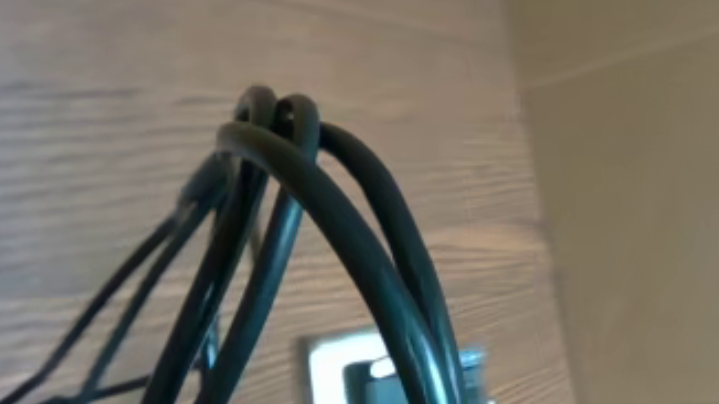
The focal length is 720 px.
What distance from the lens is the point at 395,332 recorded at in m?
0.084

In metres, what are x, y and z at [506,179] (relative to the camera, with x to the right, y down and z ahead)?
(0.164, -0.025, 0.785)

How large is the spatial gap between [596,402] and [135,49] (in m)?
0.606

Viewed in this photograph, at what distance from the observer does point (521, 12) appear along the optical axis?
2.740ft

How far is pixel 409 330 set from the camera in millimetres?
84

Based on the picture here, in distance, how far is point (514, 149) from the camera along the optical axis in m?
0.814

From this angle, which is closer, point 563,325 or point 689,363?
point 689,363

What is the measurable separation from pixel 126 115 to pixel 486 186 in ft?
1.305

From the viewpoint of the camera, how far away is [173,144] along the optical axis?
0.493 metres

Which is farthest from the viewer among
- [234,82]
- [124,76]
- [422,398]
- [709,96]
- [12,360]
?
[709,96]

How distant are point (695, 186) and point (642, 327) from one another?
165mm

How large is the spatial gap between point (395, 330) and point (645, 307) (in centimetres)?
73.4

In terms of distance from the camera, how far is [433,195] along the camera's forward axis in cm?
68.6

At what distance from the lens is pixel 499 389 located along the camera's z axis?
2.314 ft

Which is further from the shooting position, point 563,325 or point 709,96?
point 563,325

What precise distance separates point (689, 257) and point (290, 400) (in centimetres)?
44.2

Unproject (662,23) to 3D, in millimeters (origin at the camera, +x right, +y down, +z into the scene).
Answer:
(320, -189, 719)

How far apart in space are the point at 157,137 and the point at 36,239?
10.2 centimetres

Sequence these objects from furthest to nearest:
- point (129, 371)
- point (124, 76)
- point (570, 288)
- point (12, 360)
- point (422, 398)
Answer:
point (570, 288), point (124, 76), point (129, 371), point (12, 360), point (422, 398)

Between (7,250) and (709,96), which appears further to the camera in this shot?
(709,96)

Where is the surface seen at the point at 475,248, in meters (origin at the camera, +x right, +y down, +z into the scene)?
(0.119, 0.047, 0.719)

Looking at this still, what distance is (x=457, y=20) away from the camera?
30.37 inches

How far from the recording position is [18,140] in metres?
0.423
